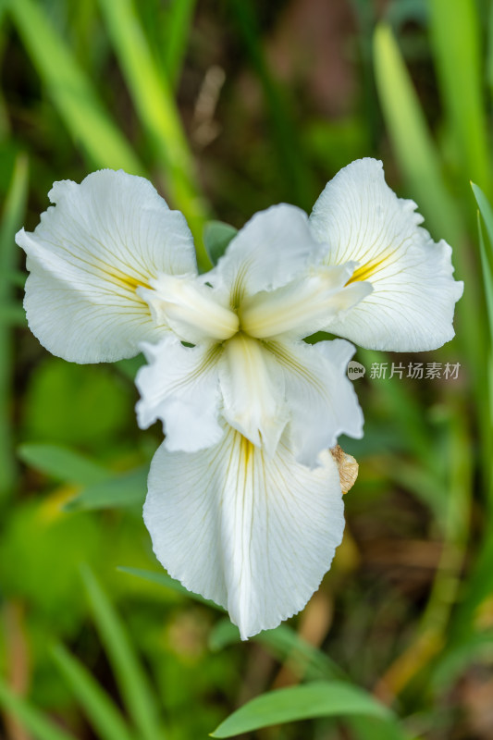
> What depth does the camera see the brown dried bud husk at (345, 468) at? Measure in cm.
I'd estimate 24.0 centimetres.
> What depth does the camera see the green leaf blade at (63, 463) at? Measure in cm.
I'd estimate 31.0 centimetres.
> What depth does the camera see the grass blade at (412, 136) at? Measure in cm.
I'd estimate 35.9 centimetres.
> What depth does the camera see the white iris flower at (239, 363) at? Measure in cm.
I'd estimate 23.7 centimetres.
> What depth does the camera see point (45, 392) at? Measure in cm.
I'd estimate 41.7 centimetres.
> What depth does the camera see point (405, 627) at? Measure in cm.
I'd estimate 42.6 centimetres.
